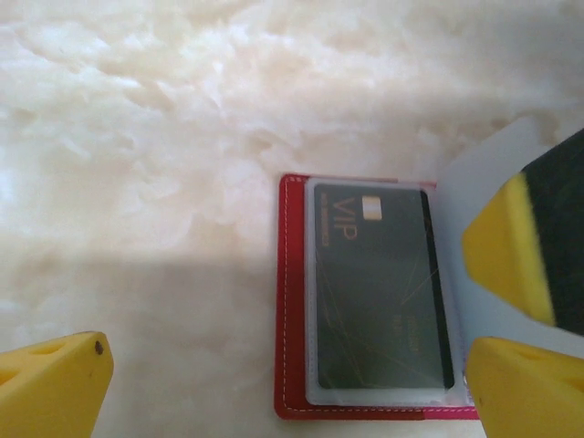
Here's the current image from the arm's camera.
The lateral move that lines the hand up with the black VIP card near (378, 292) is 4 cm to the right.
